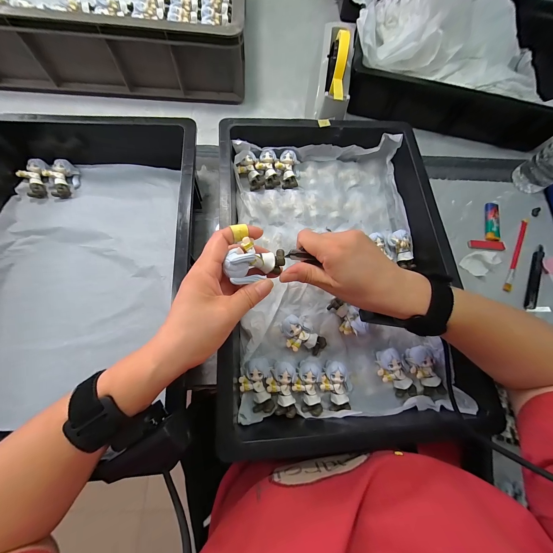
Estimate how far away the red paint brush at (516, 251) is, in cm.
41.7
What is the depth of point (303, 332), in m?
0.303
